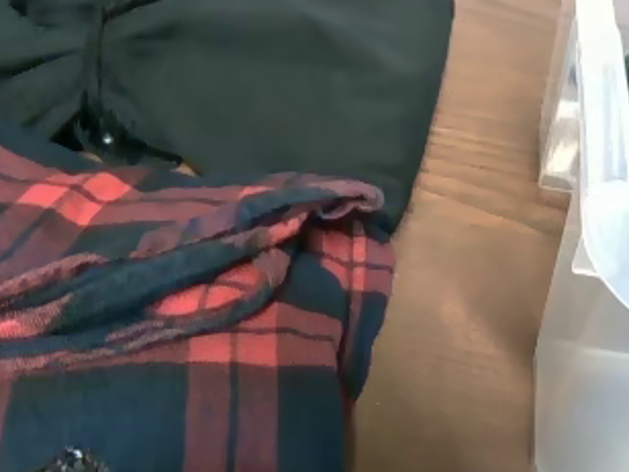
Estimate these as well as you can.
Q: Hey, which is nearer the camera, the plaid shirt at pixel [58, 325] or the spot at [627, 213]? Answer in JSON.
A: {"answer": "spot at [627, 213]"}
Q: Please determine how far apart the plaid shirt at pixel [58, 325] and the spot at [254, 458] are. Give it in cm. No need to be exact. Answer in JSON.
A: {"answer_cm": 8}
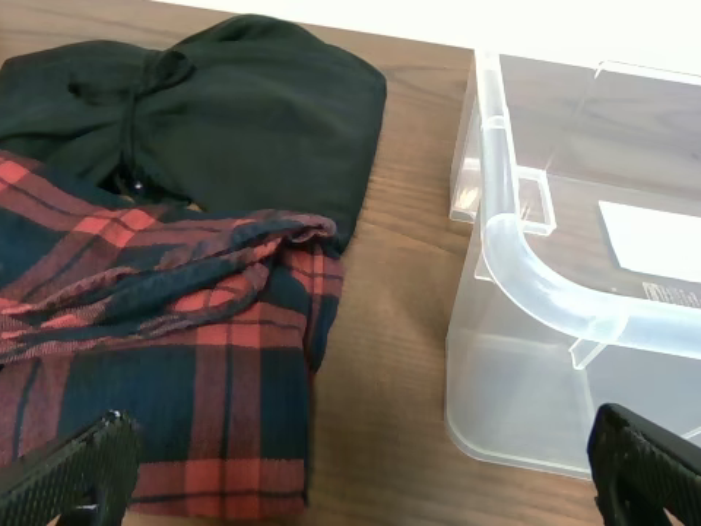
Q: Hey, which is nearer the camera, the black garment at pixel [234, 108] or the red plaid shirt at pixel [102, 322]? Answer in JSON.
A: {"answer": "red plaid shirt"}
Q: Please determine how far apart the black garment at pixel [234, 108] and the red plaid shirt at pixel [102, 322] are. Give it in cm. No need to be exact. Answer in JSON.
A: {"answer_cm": 18}
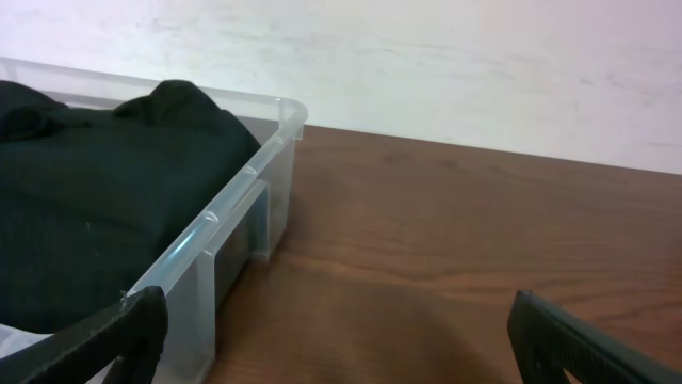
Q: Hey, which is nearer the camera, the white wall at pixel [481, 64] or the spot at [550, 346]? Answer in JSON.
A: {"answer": "spot at [550, 346]"}
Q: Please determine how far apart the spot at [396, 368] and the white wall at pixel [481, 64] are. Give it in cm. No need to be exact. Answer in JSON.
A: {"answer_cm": 47}
